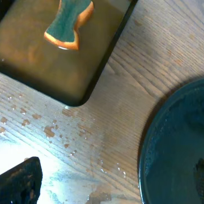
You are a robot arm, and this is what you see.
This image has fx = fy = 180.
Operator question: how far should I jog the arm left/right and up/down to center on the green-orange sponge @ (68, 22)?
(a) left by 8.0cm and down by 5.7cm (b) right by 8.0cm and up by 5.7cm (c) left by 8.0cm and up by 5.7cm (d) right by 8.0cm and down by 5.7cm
c
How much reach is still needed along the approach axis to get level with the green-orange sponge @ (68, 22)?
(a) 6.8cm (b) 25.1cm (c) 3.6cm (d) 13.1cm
b
